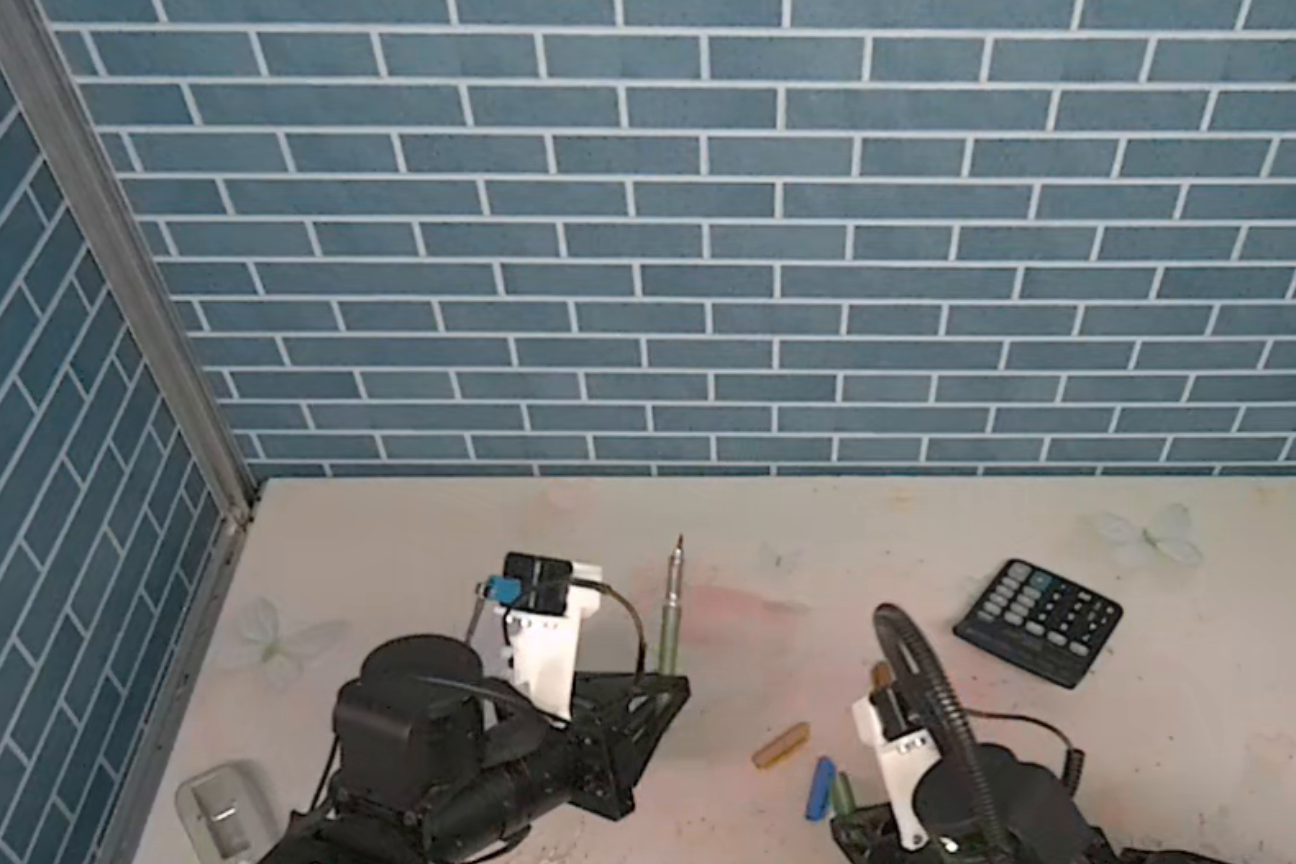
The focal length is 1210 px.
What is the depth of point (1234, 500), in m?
1.24
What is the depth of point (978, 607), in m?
1.12
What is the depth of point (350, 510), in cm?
122.7
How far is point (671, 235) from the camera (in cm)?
104.2
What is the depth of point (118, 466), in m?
1.06
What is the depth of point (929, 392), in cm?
118.5
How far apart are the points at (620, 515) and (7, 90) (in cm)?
60.5
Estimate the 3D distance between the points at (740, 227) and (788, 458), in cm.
27.2
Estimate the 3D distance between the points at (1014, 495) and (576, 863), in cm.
58.4
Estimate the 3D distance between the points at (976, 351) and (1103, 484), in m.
0.22
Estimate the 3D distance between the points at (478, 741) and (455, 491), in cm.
69.0
